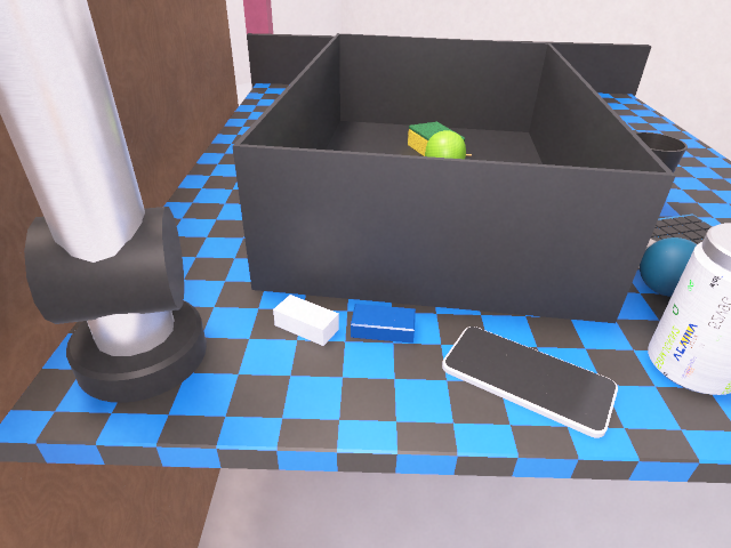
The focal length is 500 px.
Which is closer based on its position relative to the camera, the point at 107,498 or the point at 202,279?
the point at 202,279

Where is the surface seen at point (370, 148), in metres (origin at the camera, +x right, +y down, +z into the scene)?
(0.009, -0.231, 0.922)

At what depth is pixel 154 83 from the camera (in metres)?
0.817

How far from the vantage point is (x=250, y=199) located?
0.500 meters

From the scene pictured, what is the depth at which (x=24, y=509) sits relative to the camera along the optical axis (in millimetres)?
530

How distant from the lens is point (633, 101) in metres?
1.232

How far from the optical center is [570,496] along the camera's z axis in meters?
1.227

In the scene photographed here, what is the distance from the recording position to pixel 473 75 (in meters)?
0.967

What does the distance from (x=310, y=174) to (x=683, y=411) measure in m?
0.399

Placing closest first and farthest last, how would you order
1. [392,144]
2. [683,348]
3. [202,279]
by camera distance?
[683,348], [202,279], [392,144]

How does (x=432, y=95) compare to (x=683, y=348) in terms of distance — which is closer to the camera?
(x=683, y=348)

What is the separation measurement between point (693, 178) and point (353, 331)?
70.8 centimetres

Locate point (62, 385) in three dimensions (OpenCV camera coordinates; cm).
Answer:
(-27.1, 10.0, 44.6)

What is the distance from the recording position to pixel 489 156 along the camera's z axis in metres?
0.904

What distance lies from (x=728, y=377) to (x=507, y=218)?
0.767 feet

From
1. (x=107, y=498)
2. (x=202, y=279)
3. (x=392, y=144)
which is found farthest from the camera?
(x=392, y=144)

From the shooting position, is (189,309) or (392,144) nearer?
(189,309)

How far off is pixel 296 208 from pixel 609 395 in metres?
0.339

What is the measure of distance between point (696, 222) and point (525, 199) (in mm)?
383

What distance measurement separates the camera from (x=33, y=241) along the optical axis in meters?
0.368

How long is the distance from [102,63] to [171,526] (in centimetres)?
90.0

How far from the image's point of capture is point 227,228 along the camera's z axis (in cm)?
67.9

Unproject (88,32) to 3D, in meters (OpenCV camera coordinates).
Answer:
(-0.169, -0.147, 0.304)
